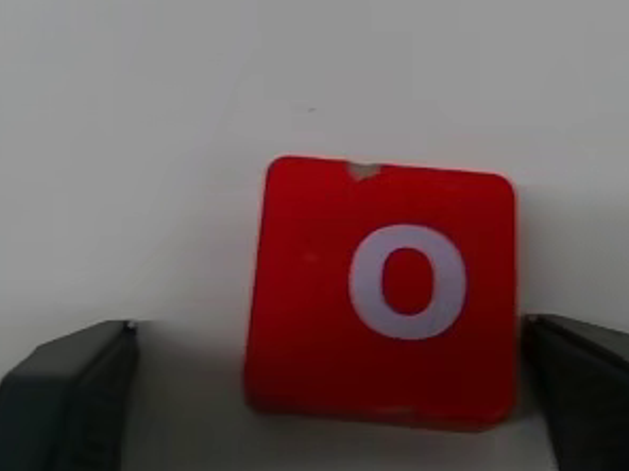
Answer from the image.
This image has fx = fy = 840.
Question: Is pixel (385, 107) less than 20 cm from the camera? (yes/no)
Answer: Yes

